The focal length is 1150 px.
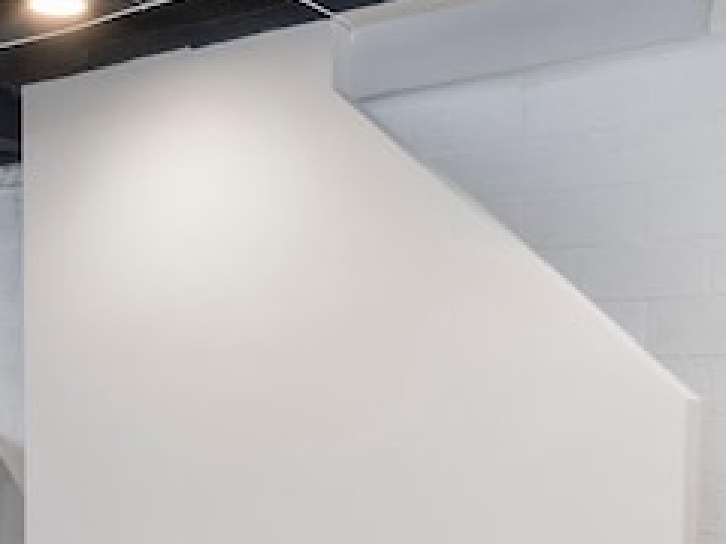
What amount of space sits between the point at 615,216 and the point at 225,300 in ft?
4.57

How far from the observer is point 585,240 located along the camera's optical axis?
421cm

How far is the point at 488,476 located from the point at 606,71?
1.55 metres

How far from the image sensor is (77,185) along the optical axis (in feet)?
14.4

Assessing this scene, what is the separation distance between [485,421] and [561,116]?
4.24 feet

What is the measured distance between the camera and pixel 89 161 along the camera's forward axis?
436cm

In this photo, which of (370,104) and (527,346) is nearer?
(527,346)

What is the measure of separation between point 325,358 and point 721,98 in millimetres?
1563

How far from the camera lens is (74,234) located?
4.36 meters

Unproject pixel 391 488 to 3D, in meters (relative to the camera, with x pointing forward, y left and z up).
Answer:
(3.63, -0.08, -0.68)

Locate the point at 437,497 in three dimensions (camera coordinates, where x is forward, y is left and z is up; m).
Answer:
(3.55, -0.22, -0.69)

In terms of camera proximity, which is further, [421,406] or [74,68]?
[74,68]

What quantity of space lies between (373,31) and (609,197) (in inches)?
40.4

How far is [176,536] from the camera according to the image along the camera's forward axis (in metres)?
4.03

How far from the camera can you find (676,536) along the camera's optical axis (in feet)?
10.5

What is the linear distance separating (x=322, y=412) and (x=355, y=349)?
24 centimetres

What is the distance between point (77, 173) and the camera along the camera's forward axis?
4.38 metres

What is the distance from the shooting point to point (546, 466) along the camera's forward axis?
11.1 feet

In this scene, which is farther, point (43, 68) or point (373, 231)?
point (43, 68)

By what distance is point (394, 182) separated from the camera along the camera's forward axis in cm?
372

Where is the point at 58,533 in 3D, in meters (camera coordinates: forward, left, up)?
(4.30, 1.18, -1.02)
